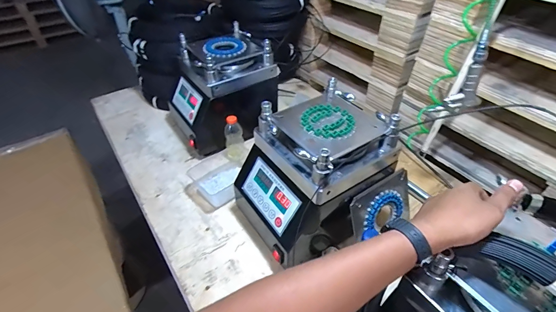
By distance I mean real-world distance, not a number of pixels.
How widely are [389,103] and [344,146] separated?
65.4cm

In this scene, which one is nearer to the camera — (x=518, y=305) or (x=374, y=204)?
(x=518, y=305)

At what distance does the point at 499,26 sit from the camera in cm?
79.0

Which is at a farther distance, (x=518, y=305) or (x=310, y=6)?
(x=310, y=6)

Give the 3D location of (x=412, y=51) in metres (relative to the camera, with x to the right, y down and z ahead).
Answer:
(0.424, -0.332, 0.974)

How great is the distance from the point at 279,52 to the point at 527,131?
790 mm

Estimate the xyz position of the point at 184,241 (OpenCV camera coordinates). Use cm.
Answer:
(-22.3, 20.3, 73.0)

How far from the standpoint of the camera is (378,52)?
107.4 cm

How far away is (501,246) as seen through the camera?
34.3 cm

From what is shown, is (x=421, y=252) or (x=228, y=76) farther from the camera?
(x=228, y=76)

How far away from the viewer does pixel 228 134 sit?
0.893 metres

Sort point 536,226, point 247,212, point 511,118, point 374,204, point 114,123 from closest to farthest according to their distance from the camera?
1. point 536,226
2. point 374,204
3. point 247,212
4. point 511,118
5. point 114,123

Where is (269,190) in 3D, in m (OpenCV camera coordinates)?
(-0.017, 0.071, 0.633)

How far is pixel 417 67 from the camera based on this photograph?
0.961m

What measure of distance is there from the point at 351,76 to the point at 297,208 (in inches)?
36.68

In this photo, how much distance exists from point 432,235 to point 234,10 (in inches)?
41.10

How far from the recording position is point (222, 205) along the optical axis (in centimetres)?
79.8

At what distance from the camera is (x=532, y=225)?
1.393 feet

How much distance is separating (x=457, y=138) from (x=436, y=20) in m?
0.363

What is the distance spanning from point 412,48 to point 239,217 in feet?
2.436

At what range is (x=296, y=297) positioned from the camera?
295 millimetres

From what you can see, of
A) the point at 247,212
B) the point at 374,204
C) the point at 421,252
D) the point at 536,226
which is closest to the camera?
the point at 421,252

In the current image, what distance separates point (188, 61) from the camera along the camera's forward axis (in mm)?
943
